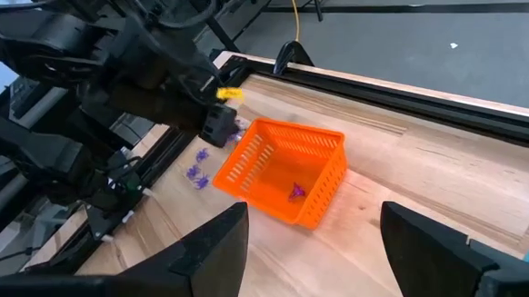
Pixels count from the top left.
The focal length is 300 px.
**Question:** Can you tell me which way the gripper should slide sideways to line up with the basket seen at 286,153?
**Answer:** left

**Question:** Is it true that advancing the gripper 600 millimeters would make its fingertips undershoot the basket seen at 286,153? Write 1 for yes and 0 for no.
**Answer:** 0

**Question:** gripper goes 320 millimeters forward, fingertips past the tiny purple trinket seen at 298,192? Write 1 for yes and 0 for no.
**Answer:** 1

